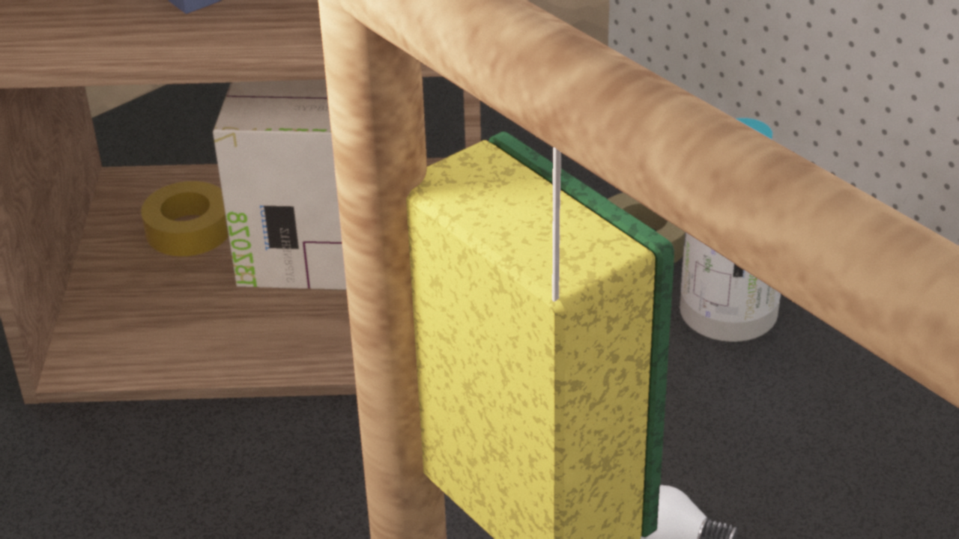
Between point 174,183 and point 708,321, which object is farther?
point 174,183

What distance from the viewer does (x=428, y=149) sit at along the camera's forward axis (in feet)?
3.73

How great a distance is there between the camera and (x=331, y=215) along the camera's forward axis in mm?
966

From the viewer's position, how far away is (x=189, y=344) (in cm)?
96.6

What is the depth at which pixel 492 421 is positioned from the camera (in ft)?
1.49

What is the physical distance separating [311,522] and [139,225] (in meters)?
0.29

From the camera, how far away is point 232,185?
95.7 cm

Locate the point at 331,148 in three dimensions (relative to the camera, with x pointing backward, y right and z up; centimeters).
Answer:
(-93.5, -8.6, 7.1)

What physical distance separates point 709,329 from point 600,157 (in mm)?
641

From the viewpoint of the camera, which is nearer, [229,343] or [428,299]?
[428,299]

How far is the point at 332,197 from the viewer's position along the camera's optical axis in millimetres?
957

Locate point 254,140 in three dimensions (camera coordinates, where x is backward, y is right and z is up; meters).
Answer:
(-0.935, -0.131, 0.075)

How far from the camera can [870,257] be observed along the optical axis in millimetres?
295

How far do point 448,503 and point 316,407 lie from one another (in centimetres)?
10.9

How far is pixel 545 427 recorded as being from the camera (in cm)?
43.1

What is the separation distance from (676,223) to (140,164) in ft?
2.78

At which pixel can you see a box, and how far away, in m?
(280, 185), 0.955 m
